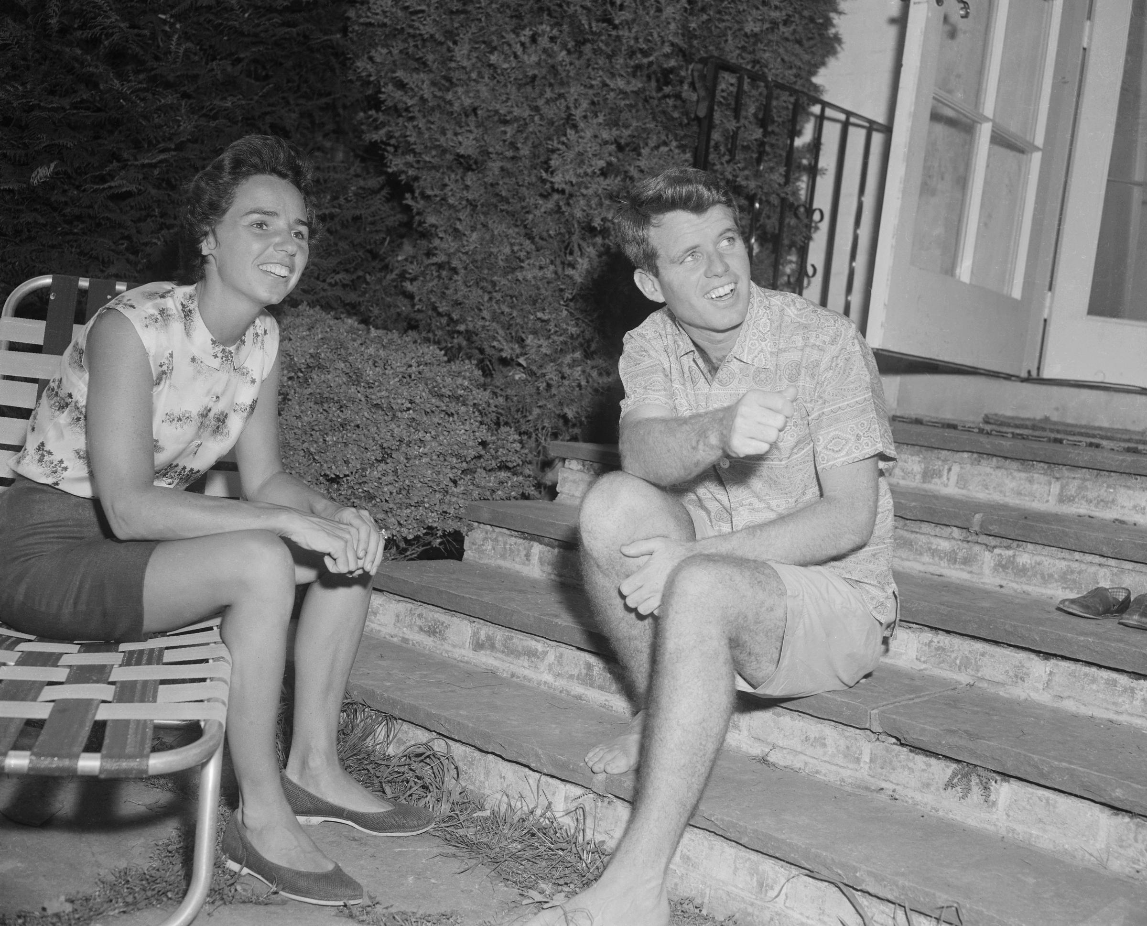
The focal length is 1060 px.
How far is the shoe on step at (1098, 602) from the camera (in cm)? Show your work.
Edge pixels: (1057, 602), (1130, 602)
Actual span ≈ 16.3 cm
Span in pixels = 1130 - 1057 = 73 px
Distance from the camera = focal length * actual span / span in pixels = 1060 * 16.3 / 73 = 236.7 cm
